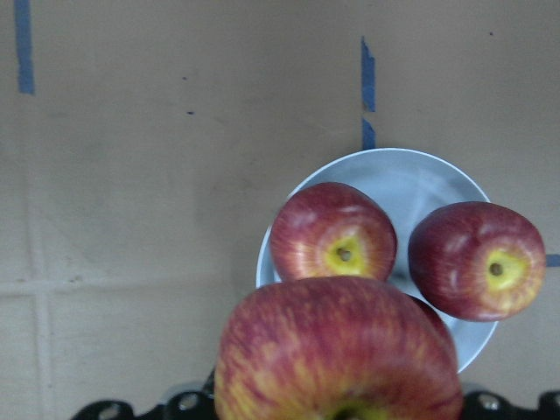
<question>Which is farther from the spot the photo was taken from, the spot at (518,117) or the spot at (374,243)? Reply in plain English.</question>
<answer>The spot at (518,117) is the farther one.</answer>
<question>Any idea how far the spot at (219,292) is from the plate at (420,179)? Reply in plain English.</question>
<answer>Around 6.6 inches, point to point.</answer>
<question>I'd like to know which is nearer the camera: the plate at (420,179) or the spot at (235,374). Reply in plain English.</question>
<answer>That's the spot at (235,374).</answer>
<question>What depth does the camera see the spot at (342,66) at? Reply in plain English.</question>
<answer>Close to 11.4 inches.</answer>
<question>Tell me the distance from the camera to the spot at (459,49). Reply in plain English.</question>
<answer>The spot at (459,49) sits about 11.7 inches away.</answer>
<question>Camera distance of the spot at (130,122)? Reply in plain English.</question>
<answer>Maybe 11.0 inches.</answer>
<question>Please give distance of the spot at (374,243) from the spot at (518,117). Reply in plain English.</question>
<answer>Somewhere around 6.8 inches.</answer>
